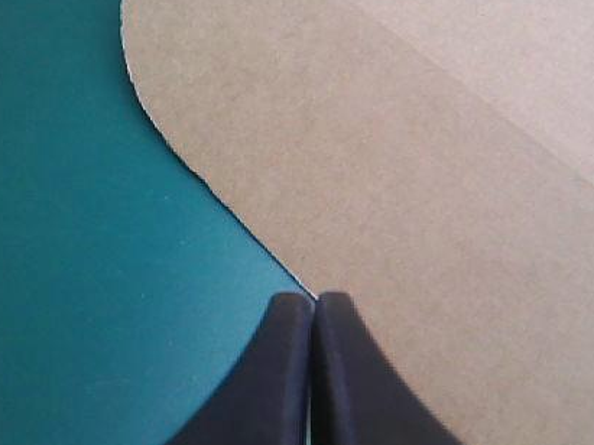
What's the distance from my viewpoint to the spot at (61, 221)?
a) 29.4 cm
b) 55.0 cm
a

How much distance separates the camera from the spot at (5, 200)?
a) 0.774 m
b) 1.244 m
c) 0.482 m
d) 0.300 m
d

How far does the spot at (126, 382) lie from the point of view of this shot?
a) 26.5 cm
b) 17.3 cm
a

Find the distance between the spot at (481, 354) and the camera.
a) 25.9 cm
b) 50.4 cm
a

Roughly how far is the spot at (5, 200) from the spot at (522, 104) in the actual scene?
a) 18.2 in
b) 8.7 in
b

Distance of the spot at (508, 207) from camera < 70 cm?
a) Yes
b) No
a

